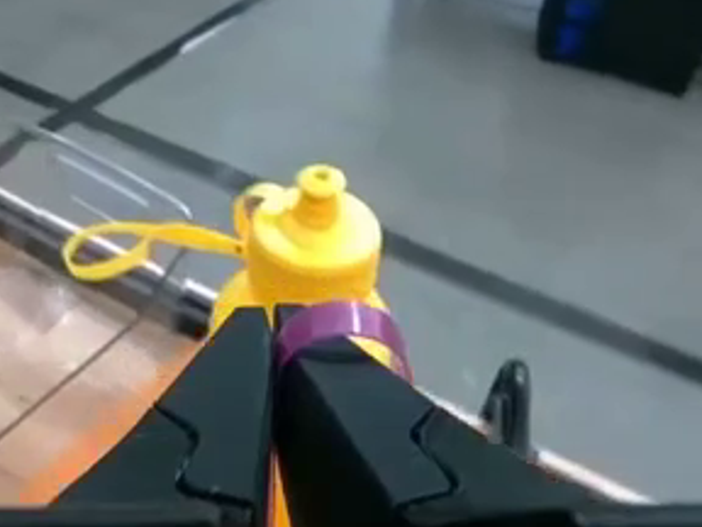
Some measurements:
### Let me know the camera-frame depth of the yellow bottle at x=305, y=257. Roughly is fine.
That's 27 centimeters.

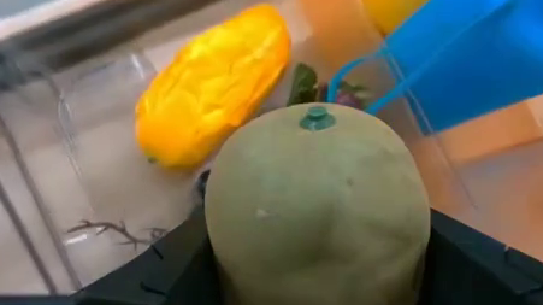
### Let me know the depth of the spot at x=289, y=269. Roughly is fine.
That's 7 centimeters.

